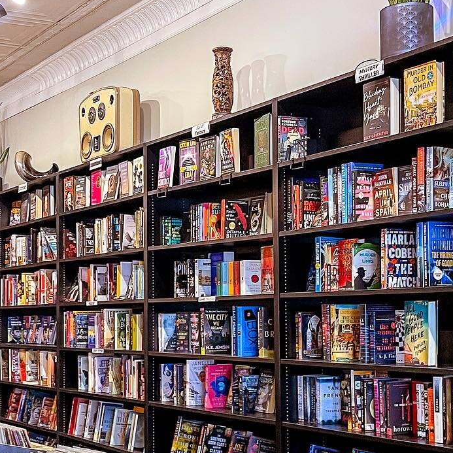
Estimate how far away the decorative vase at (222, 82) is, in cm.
420.3
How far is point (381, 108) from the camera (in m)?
3.246
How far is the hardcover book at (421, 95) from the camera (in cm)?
309.0
